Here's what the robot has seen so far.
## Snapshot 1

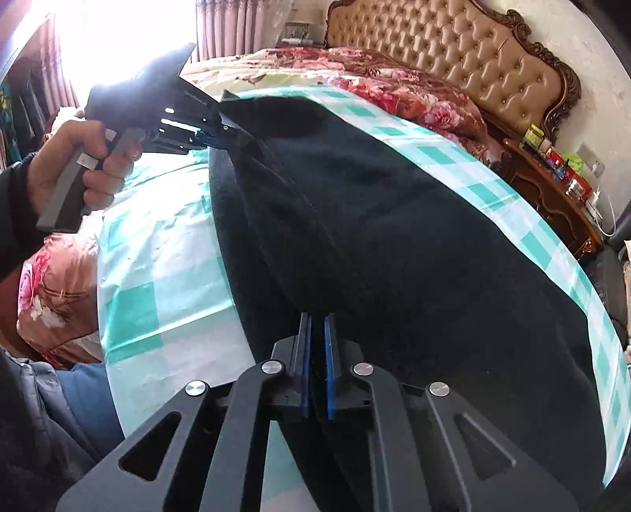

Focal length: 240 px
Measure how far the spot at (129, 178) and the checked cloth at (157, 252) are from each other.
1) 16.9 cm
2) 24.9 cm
1
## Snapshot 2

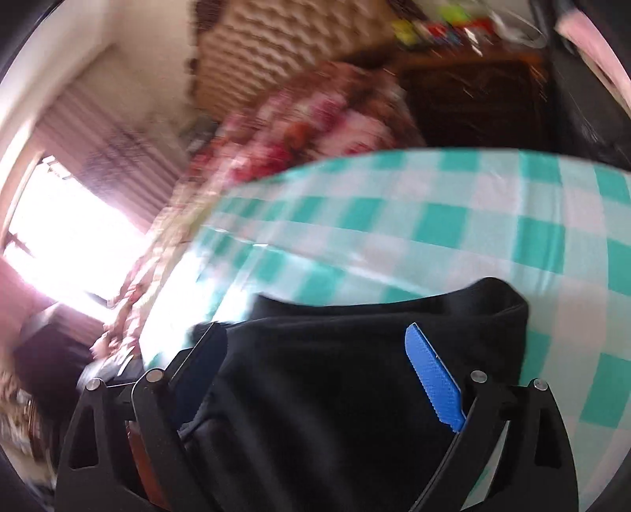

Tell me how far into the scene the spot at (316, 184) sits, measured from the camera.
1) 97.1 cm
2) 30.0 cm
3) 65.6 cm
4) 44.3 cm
4
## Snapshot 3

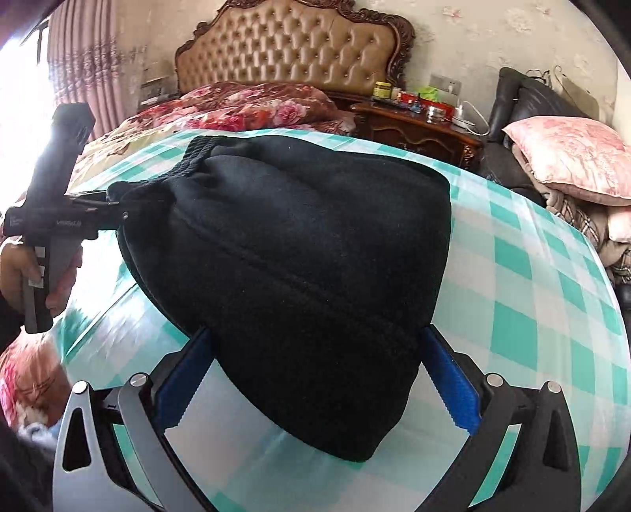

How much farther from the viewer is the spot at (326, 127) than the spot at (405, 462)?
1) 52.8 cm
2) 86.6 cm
2
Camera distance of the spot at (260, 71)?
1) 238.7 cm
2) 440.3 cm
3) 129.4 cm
3
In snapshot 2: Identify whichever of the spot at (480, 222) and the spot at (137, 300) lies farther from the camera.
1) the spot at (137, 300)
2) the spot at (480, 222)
1
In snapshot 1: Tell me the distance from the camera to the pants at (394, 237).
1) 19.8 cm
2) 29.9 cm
1
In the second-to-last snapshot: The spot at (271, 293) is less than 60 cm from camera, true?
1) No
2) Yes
2
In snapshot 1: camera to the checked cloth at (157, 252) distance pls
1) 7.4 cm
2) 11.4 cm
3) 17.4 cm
3
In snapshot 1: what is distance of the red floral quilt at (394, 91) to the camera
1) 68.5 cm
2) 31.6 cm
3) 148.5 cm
1
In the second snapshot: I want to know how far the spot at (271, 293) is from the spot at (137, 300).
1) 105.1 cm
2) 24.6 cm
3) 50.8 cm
1
